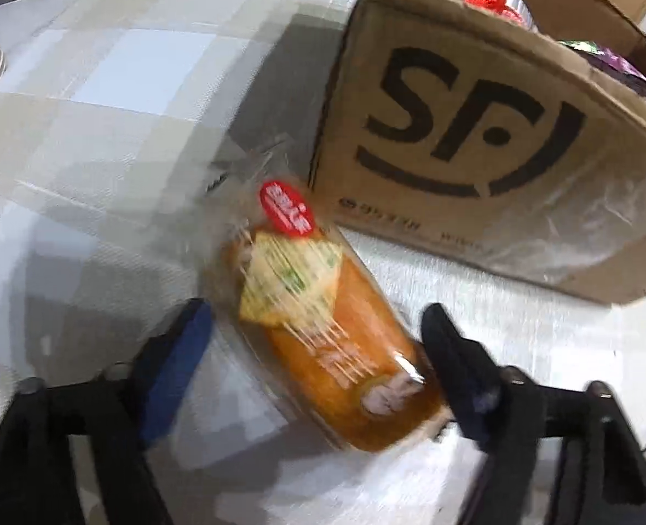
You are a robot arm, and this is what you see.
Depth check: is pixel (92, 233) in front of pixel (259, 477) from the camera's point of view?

no

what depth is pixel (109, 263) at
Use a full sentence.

The camera depth at pixel (109, 263) is 13.3 centimeters.

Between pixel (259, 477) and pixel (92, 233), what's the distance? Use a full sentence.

In the real scene, pixel (259, 477) and pixel (92, 233) are separated by 13.3 centimeters, point to point.

